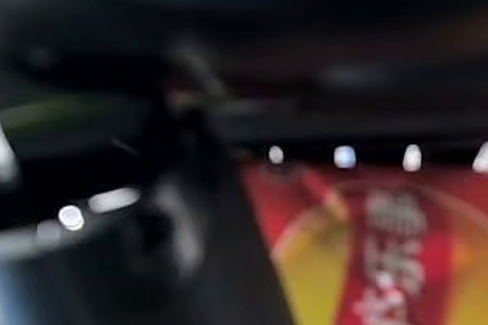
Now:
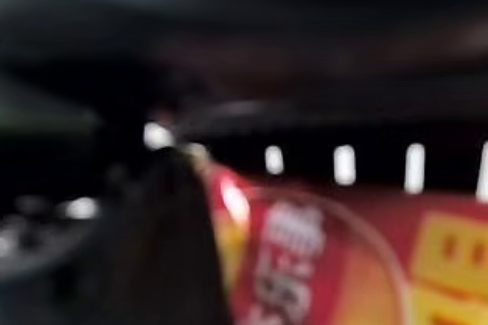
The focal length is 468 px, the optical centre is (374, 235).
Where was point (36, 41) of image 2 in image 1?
on the gripper
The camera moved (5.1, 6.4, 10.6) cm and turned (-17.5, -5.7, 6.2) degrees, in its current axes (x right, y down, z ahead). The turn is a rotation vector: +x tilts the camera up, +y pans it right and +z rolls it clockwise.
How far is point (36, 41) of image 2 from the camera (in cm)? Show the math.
Same point in image 1: it moves with the camera, so can't triangulate
Estimated depth ~ 5.1 cm
